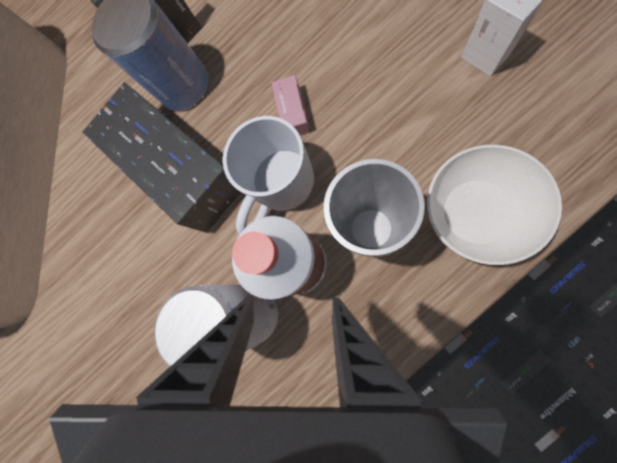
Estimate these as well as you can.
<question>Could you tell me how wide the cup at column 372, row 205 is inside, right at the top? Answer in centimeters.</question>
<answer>6.6 centimeters</answer>
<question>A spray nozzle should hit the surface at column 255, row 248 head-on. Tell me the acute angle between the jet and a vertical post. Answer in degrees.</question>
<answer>0 degrees</answer>
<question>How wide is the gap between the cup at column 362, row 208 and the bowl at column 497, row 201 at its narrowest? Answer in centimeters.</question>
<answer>2.1 centimeters</answer>
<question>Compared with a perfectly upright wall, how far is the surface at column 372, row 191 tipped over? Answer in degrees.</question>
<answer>8 degrees</answer>
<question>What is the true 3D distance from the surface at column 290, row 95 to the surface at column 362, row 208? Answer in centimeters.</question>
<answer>15.1 centimeters</answer>
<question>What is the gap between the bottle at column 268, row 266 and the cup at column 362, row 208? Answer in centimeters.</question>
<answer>2.0 centimeters</answer>
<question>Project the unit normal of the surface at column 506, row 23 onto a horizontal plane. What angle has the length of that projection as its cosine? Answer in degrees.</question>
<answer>0 degrees</answer>
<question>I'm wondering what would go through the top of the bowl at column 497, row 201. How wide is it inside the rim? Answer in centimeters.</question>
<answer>10.6 centimeters</answer>
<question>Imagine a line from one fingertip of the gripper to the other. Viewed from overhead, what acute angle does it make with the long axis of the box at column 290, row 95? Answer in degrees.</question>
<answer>77 degrees</answer>
